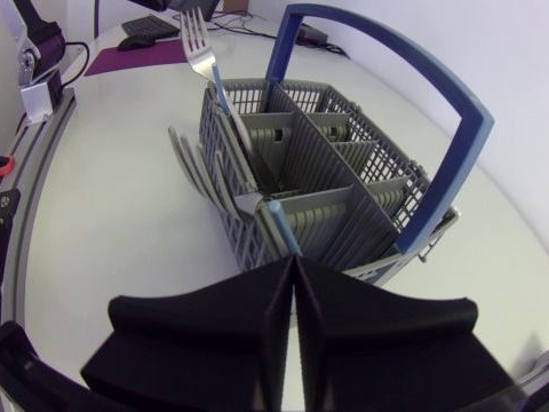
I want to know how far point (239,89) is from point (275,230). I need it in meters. 0.190 meters.
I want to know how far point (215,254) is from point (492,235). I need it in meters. 0.458 meters.
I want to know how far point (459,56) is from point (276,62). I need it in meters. 0.606 meters.
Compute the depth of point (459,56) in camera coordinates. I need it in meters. 0.484 meters.
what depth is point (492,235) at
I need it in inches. 13.6 inches.
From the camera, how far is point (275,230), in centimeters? 13.1 centimeters.
